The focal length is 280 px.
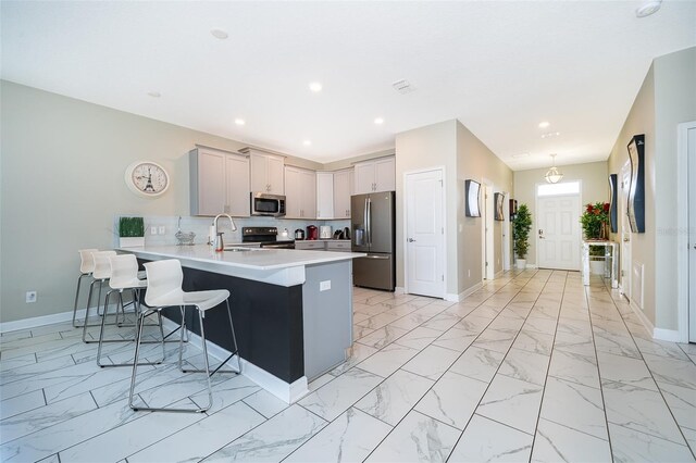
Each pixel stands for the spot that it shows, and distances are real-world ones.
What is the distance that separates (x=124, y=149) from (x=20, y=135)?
0.97 meters

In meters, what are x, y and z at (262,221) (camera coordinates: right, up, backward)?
(-1.75, 0.21, -5.84)

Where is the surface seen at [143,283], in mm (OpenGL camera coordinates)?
(-1870, -471, -2596)

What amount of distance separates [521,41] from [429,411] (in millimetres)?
3129

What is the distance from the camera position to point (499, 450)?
1.46 m

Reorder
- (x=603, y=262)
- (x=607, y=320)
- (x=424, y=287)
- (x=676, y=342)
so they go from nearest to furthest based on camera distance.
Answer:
(x=676, y=342) → (x=607, y=320) → (x=424, y=287) → (x=603, y=262)

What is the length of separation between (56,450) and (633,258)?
591 cm

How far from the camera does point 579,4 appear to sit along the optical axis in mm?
2154

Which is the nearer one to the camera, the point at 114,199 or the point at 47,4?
the point at 47,4

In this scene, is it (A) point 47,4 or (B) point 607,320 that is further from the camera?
(B) point 607,320

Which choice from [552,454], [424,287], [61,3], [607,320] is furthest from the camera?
[424,287]

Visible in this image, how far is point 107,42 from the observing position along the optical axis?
2.56 m

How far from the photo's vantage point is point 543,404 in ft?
6.01

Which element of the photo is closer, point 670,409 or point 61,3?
point 670,409

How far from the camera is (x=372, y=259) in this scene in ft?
17.5

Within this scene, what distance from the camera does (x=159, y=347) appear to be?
285 centimetres

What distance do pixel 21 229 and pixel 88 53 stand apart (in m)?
2.21

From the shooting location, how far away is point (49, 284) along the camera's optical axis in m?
3.50

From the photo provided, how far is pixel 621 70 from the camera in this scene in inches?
121

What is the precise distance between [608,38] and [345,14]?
2.37m

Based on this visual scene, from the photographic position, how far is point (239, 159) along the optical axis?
514 cm

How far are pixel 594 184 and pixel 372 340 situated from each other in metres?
7.72

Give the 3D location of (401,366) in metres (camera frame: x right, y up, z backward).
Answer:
(0.45, -1.13, -2.37)
